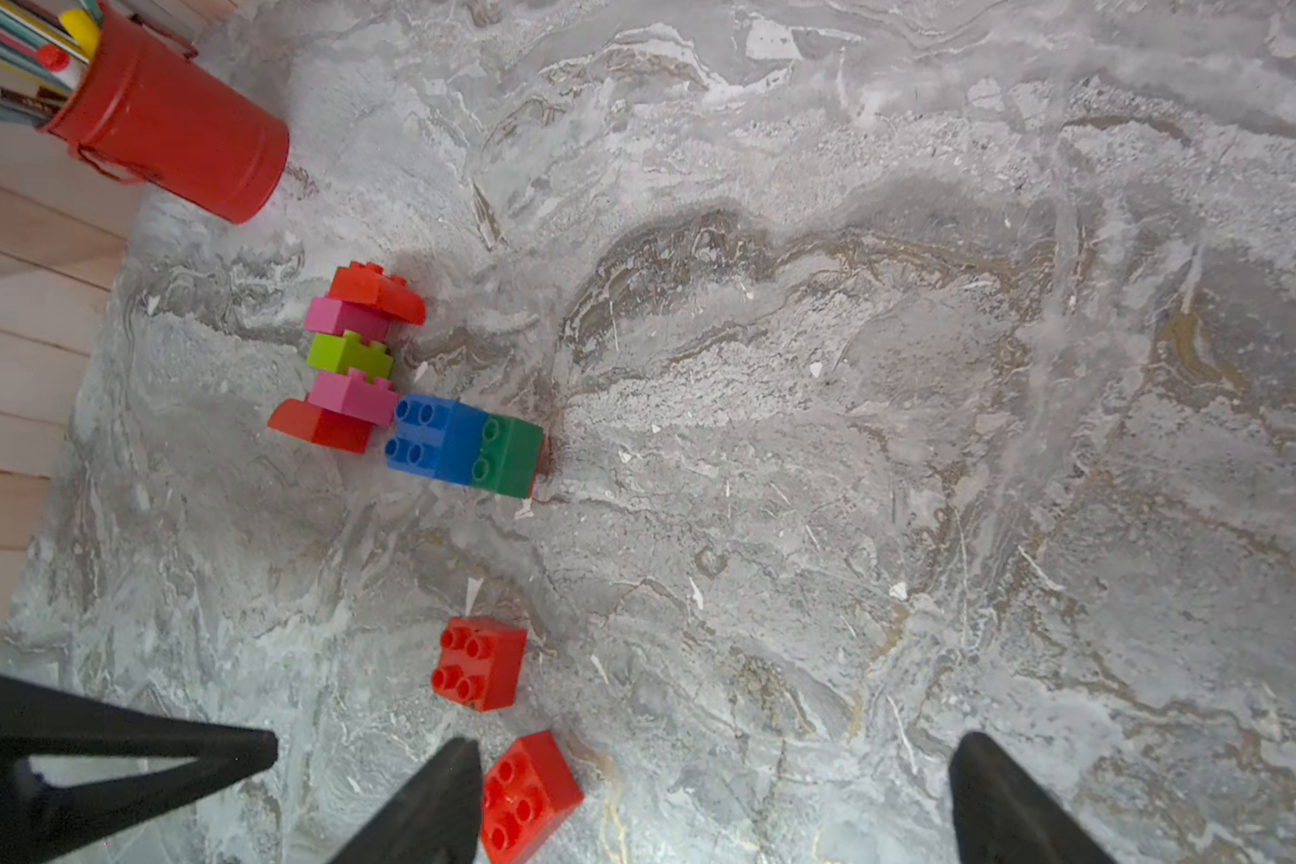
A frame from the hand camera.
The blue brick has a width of 3.9 centimeters.
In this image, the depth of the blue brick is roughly 25.2 centimeters.
